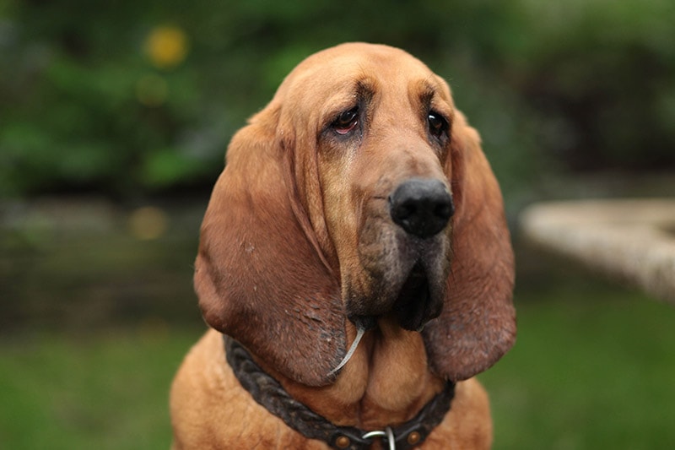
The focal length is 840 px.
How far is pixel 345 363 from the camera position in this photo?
2756mm

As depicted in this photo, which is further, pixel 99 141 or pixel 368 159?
pixel 99 141

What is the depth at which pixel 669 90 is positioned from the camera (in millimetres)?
7867

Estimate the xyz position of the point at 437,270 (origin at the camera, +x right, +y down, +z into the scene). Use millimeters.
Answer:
(299, 136, 2527)

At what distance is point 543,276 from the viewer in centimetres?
773

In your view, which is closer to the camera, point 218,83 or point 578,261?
point 578,261

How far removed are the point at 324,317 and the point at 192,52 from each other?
443cm

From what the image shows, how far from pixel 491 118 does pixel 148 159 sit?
2815mm

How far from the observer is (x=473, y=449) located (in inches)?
118

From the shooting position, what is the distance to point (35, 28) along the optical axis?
6816 mm

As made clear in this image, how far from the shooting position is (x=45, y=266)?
6977mm

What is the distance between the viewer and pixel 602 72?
26.5ft

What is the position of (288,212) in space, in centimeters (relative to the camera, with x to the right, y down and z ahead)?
(-17, -4, 288)

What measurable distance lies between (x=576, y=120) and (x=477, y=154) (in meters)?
5.44

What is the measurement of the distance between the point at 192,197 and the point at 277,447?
15.2ft

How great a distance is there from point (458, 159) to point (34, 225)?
4313 mm

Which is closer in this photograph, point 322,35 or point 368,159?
point 368,159

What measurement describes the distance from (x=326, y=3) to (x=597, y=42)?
2.93 metres

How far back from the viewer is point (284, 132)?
2908mm

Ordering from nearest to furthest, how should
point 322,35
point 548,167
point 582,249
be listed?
1. point 582,249
2. point 322,35
3. point 548,167

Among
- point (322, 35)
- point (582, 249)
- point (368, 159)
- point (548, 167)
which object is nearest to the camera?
point (368, 159)

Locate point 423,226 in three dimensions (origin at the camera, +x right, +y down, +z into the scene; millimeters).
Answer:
(249, 5, 2434)

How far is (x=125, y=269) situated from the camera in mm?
7102
